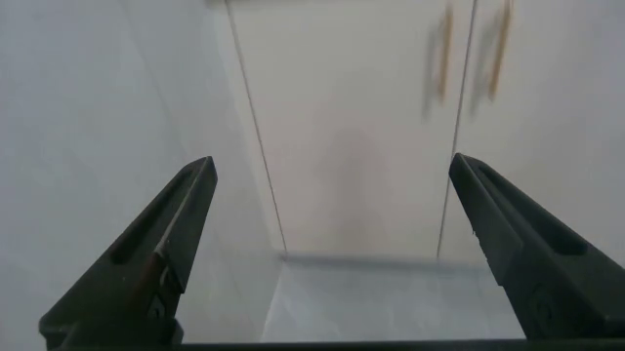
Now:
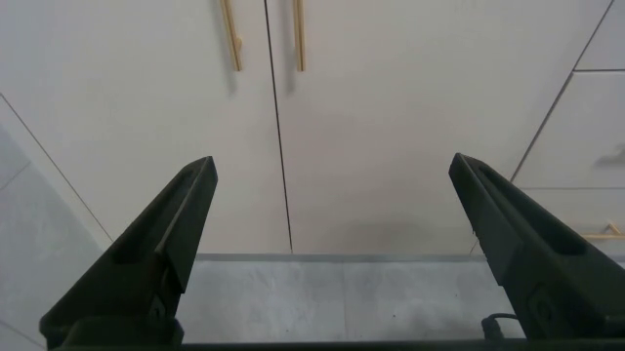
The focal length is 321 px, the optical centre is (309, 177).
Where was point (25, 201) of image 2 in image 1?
[252, 202]
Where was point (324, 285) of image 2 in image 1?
[462, 296]
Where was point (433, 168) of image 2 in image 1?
[587, 181]
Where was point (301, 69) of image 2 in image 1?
[492, 98]
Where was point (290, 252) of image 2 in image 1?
[437, 261]
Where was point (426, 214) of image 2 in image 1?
[574, 225]
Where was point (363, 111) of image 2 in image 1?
[531, 132]
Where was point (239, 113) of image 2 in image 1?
[429, 135]
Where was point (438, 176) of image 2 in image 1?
[591, 189]
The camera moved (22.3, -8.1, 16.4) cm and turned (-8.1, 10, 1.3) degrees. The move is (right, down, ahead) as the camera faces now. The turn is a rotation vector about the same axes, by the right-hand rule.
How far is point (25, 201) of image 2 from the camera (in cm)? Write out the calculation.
In image 1: (252, 202)
Lens distortion: small
Without the rotation = (252, 202) rotated by (8.1, -10, -1.3) degrees = (192, 159)
Parallax in x = 192 − 25 = 167 px
Pixels from centre = 192 − 309 = -117 px
Depth = (focal length × move right − pixels from centre × move ahead) ÷ parallax = (321 × 22.3 − (-117) × 16.4) ÷ 167 = (7158.3 − (-1918.8)) ÷ 167 = 9077.1 ÷ 167 = 54.4 cm
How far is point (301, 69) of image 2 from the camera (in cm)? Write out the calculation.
In image 1: (492, 98)
Lens distortion: small
Without the rotation = (492, 98) rotated by (8.1, -10, -1.3) degrees = (428, 53)
Parallax in x = 428 − 301 = 127 px
Pixels from centre = 428 − 309 = 119 px
Depth = (focal length × move right − pixels from centre × move ahead) ÷ parallax = (321 × 22.3 − 119 × 16.4) ÷ 127 = (7158.3 − 1951.6) ÷ 127 = 5206.7 ÷ 127 = 41.0 cm
